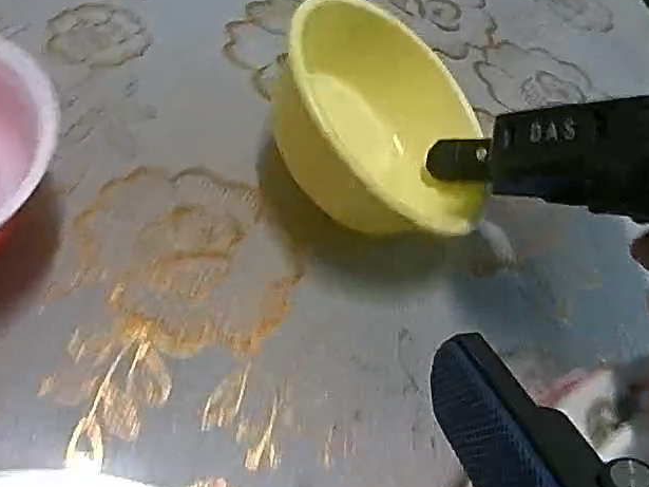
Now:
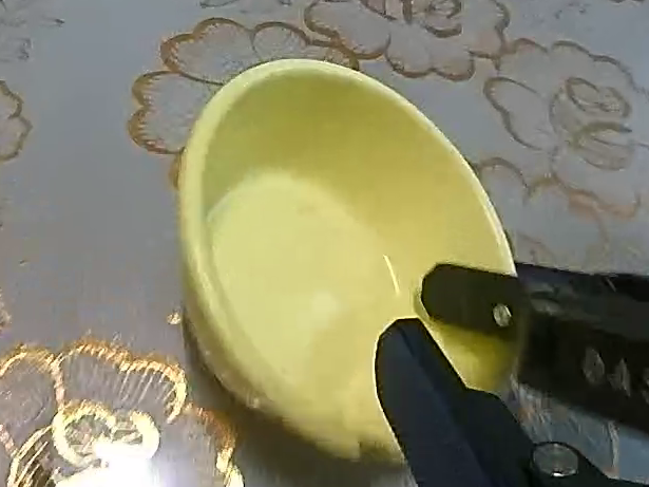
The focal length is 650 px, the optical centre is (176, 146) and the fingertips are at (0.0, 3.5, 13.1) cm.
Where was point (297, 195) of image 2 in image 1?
[344, 91]
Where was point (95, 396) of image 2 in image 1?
[201, 205]
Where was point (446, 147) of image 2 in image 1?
[444, 72]
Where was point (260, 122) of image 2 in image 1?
[326, 33]
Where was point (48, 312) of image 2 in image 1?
[165, 150]
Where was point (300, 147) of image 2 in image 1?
[347, 62]
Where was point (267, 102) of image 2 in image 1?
[332, 19]
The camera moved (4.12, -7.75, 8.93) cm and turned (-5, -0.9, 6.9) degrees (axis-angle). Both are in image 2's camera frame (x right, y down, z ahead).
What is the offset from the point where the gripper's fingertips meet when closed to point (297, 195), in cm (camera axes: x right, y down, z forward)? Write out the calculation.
Match in image 1: (344, 91)
Lens distortion: small
Without the rotation = (344, 91) rotated by (5, 0.9, -6.9) degrees = (346, 12)
Parallax in y = 12 − 195 = -183 px
Pixels from centre = 12 − 146 = -134 px
Depth = (focal length × move down − pixels from centre × move ahead) / parallax = (650 × (-7.75) − (-134) × 8.93) / (-183) = (-5037.5 − (-1196.62)) / (-183) = -3840.88 / (-183) = 21.0 cm
Right of the camera = (x − centre x) × depth / focal length = (297 − 176) × 21.0 / 650 = 3.9 cm
Down from the camera = (y − centre y) × depth / focal length = (195 − 146) × 21.0 / 650 = 1.6 cm
Offset = (right, down, depth) − fingertips = (3.9, 1.6, 21.0) − (0.0, 3.5, 13.1) = (3.9, -1.9, 7.9) cm
If I closed now, would that point be between the fingertips? no
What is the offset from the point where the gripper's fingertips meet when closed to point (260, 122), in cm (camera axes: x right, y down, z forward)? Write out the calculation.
Match in image 1: (326, 33)
Lens distortion: small
Without the rotation = (326, 33) rotated by (5, 0.9, -6.9) degrees = (321, -45)
Parallax in y = -45 − 122 = -167 px
Pixels from centre = -45 − 146 = -191 px
Depth = (focal length × move down − pixels from centre × move ahead) / parallax = (650 × (-7.75) − (-191) × 8.93) / (-167) = (-5037.5 − (-1705.63)) / (-167) = -3331.87 / (-167) = 20.0 cm
Right of the camera = (x − centre x) × depth / focal length = (260 − 176) × 20.0 / 650 = 2.6 cm
Down from the camera = (y − centre y) × depth / focal length = (122 − 146) × 20.0 / 650 = -0.7 cm
Offset = (right, down, depth) − fingertips = (2.6, -0.7, 20.0) − (0.0, 3.5, 13.1) = (2.6, -4.2, 6.9) cm
If I closed now, would that point be between the fingertips? no
